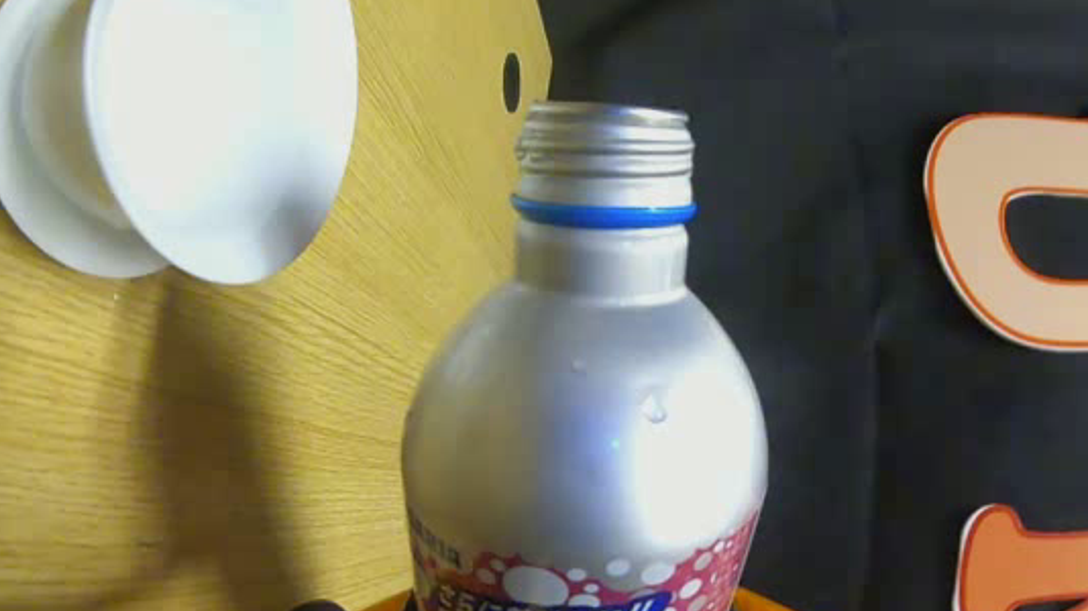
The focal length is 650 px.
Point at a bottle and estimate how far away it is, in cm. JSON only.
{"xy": [585, 457], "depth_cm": 8.6}
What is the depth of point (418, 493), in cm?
9.7
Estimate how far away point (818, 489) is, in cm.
44.3
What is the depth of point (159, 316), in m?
0.19
